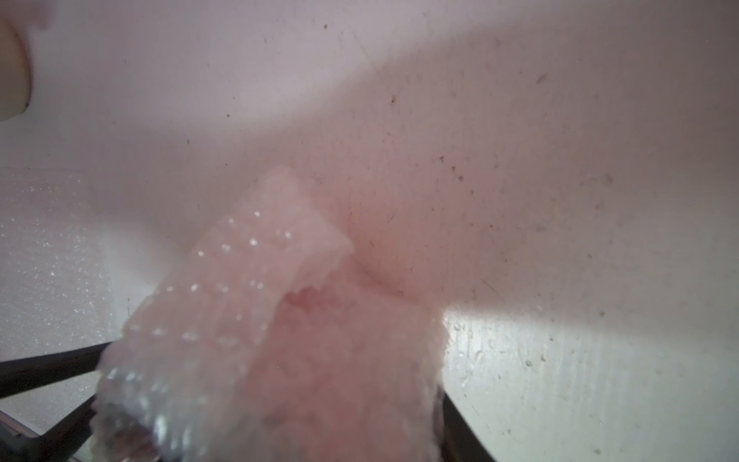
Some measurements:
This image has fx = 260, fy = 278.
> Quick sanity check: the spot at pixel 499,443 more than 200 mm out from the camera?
no
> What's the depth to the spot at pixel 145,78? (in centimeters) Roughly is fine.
16
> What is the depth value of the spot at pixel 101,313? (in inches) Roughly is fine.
9
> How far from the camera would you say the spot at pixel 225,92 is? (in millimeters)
146
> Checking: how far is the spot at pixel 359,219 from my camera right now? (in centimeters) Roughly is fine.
13
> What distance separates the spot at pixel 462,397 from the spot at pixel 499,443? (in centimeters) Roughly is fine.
3
